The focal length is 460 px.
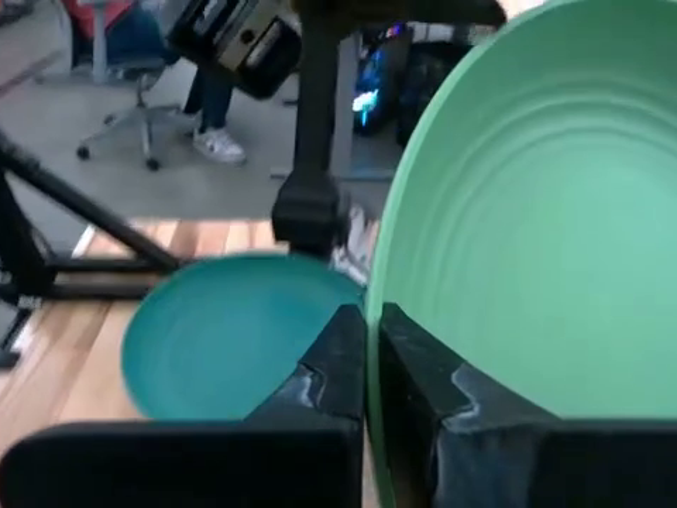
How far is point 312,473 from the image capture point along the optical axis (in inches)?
1.38

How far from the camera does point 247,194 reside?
6.948ft

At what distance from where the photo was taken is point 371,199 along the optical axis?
2.170 metres

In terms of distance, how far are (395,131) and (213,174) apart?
42.66 inches

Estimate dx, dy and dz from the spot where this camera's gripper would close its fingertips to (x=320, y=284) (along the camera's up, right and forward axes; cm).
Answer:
(-1.6, -2.6, 41.7)

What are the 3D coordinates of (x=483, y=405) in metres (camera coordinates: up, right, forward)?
(-0.021, 0.020, 0.065)

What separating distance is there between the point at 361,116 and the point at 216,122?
0.802 metres

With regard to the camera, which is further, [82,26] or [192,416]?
[82,26]

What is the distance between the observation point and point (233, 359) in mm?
468

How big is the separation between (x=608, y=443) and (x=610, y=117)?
0.529 feet

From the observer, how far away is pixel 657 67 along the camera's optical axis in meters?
0.162

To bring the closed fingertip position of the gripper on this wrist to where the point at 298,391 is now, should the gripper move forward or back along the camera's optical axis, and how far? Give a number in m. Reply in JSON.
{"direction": "back", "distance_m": 0.043}

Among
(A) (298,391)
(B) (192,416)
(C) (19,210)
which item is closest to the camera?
(A) (298,391)

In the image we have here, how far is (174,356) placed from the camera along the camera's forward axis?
0.452 metres

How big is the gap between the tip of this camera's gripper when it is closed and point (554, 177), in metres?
0.096

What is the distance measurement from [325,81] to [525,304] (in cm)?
39.3

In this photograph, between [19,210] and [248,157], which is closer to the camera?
[19,210]

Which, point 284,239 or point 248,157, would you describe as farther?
point 248,157

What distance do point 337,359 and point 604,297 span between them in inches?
4.85

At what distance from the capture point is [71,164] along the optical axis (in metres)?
2.256

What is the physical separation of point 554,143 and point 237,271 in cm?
41.6

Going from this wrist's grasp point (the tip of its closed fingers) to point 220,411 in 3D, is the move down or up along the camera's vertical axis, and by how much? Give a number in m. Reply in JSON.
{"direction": "down", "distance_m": 0.127}

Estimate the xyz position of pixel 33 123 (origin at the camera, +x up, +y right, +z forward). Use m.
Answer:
(0.771, -1.808, 2.608)

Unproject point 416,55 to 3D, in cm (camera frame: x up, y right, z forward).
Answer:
(104.5, 40.9, 243.7)

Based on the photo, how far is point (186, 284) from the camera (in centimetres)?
50.1

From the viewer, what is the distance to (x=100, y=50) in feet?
6.921

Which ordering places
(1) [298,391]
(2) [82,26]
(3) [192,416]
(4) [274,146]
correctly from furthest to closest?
(4) [274,146] → (2) [82,26] → (3) [192,416] → (1) [298,391]
